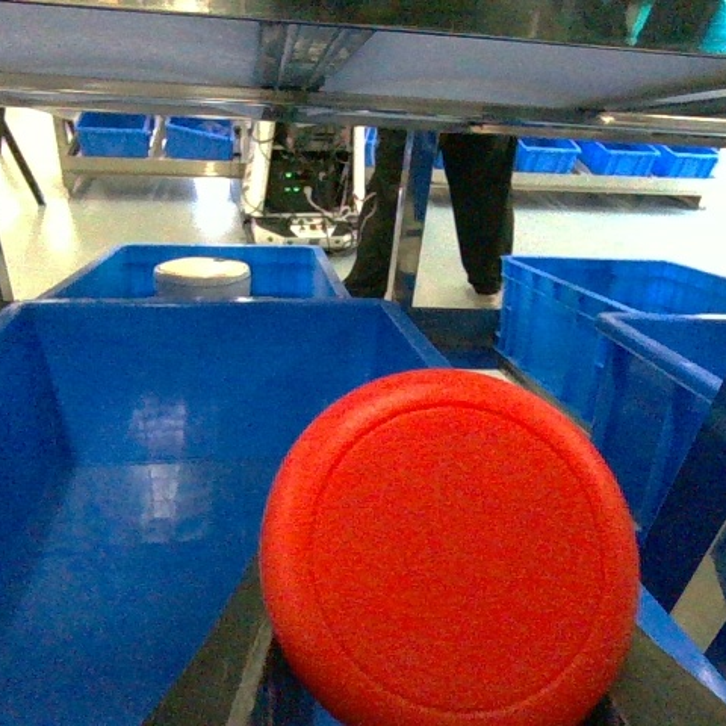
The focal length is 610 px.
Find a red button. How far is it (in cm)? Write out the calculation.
Location: (451, 551)
Edge pixels: (262, 547), (636, 547)
Size in the image = 636 − 262 = 374 px
True size ≈ 3.9 cm
Distance = focal length × true size / size in the image = 610 × 3.9 / 374 = 6.4 cm
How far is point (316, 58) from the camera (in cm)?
26.9
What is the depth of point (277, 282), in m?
1.007
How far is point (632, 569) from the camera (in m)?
0.064
